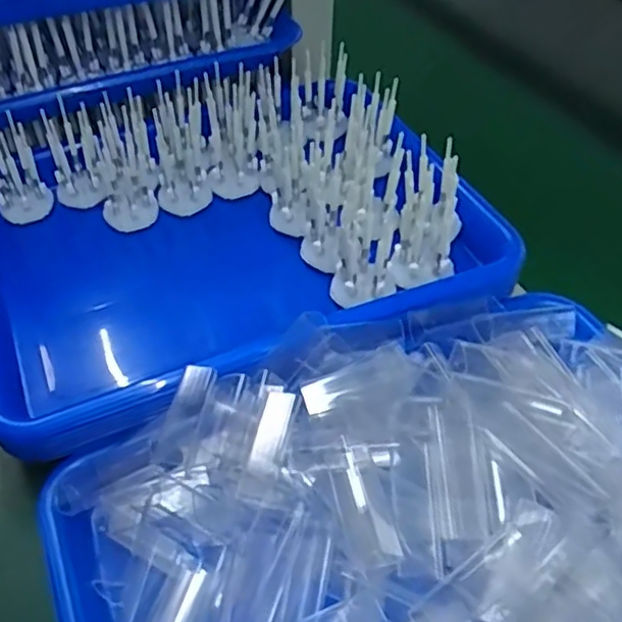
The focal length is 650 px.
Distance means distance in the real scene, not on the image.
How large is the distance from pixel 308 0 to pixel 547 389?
1.476 ft

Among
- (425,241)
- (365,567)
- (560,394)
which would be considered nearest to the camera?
(365,567)

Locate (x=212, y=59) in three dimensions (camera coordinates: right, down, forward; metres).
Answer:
(-0.073, -0.185, 0.474)

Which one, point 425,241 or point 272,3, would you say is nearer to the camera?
point 425,241

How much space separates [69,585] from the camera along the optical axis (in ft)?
1.02

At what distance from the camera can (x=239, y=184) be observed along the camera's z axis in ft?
1.55

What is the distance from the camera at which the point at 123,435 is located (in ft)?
1.13

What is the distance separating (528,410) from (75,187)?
0.33 metres

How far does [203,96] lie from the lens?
47.0cm

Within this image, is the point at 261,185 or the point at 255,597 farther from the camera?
the point at 261,185

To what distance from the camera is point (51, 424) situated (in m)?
0.33

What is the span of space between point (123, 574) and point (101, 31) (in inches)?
16.30

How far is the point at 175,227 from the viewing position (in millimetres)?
464

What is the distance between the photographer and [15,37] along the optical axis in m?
0.45

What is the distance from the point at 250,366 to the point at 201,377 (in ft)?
0.10

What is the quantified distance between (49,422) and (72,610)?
9.2 centimetres

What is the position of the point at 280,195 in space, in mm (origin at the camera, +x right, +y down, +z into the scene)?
(-21, -78, 441)

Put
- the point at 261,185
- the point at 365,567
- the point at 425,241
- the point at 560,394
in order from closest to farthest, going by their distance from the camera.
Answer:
1. the point at 365,567
2. the point at 560,394
3. the point at 425,241
4. the point at 261,185

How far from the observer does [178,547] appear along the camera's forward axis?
0.32 meters

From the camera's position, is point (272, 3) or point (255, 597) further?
point (272, 3)

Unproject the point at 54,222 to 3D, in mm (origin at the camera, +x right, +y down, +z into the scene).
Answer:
(-190, -65, 462)

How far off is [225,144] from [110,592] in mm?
322

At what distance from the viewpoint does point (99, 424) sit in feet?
1.11
